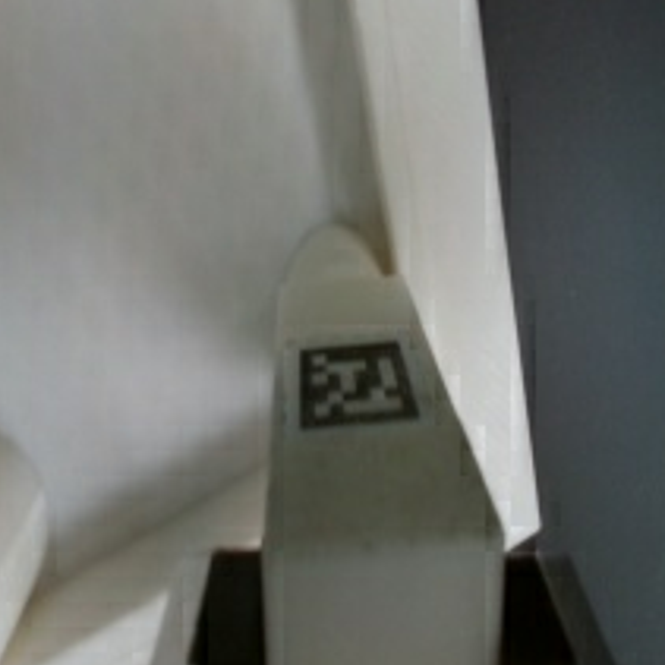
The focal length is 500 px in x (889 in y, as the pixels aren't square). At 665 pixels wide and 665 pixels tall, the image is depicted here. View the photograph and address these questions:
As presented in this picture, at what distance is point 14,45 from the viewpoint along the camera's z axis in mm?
135

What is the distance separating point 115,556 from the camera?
161 millimetres

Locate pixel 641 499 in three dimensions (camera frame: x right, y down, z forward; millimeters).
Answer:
(107, 33, 173)

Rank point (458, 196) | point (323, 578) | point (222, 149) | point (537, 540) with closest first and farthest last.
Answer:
point (323, 578)
point (458, 196)
point (222, 149)
point (537, 540)

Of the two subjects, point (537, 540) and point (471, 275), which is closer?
point (471, 275)

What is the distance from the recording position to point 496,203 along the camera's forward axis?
0.123 metres

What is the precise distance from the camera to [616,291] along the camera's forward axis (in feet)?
0.521

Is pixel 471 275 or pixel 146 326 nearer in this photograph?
pixel 471 275

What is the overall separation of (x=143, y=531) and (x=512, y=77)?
0.138 metres

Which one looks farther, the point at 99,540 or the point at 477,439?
the point at 99,540

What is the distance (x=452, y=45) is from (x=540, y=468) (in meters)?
0.093

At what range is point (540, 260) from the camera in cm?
15.6

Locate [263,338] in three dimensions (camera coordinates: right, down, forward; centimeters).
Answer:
(-2.1, 0.1, 15.2)

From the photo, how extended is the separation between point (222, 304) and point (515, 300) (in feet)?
0.300

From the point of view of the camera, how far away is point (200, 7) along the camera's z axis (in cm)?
13.5

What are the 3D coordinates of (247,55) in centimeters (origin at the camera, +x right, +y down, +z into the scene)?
(-2.4, -4.3, 13.8)

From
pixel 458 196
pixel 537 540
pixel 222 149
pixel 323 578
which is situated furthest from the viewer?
pixel 537 540

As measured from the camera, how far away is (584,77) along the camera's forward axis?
147mm

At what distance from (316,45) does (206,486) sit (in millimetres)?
84

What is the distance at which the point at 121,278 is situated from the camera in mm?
147

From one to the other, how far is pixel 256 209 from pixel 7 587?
8.9cm

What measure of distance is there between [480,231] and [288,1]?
0.063 meters

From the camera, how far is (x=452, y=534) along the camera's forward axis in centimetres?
6.3
